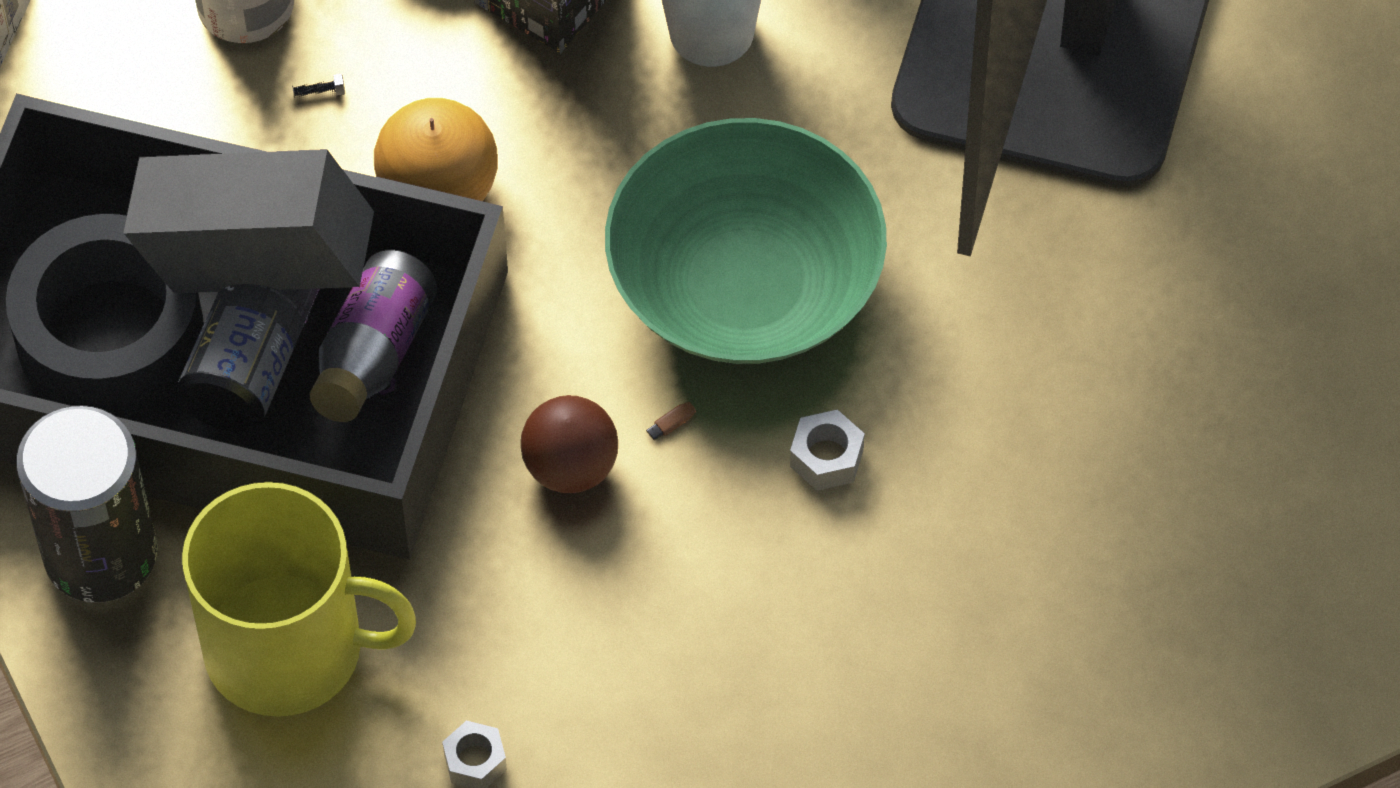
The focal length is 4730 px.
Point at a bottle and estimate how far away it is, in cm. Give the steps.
Pixel: (372, 333)
Edge pixels: (336, 318), (403, 355)
Size in pixels = sqrt((403 - 336)^2 + (355 - 318)^2) = 77 px
True size ≈ 4.4 cm
Distance from the camera = focal length * true size / size in pixels = 4730 * 4.4 / 77 = 270.3 cm
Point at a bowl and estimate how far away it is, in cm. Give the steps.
Pixel: (745, 240)
Edge pixels: (653, 331), (837, 147)
Size in pixels = sqrt((837 - 653)^2 + (331 - 147)^2) = 260 px
True size ≈ 15.7 cm
Distance from the camera = focal length * true size / size in pixels = 4730 * 15.7 / 260 = 285.6 cm
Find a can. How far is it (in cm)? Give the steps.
Pixel: (87, 504)
Edge pixels: (30, 517), (144, 491)
Size in pixels = sqrt((144 - 30)^2 + (517 - 491)^2) = 117 px
True size ≈ 6.5 cm
Distance from the camera = focal length * true size / size in pixels = 4730 * 6.5 / 117 = 262.8 cm
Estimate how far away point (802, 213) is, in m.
2.825
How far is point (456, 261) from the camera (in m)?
2.809
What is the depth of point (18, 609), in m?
2.713
